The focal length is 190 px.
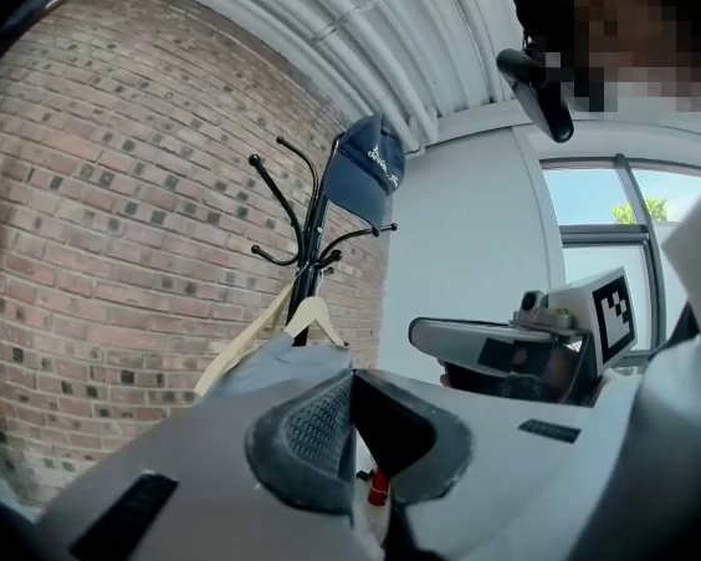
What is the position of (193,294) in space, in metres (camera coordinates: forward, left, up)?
(0.482, 0.484, -0.044)

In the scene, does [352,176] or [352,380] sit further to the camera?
[352,176]

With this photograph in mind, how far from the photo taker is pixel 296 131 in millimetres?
757

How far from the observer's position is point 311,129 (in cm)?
82.8

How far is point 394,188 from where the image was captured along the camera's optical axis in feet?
1.025

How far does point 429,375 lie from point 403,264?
2.594 ft

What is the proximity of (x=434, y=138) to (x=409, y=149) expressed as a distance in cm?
21.7

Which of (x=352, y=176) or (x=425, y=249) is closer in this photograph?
(x=352, y=176)

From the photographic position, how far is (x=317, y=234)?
1.411 ft

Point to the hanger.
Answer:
(308, 321)

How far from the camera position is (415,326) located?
0.478ft

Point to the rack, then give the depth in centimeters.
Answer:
(313, 228), 43.1 centimeters

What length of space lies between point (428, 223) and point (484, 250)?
44.9 centimetres

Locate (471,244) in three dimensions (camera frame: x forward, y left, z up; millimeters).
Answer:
(1087, -786, 233)

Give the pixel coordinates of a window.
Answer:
(600, 209)

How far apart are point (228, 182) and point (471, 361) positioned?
787mm

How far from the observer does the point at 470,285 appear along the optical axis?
1.050m

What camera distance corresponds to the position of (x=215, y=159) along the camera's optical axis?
1.653 ft

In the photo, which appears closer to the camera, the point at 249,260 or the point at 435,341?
the point at 435,341

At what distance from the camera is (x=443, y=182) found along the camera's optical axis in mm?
1276
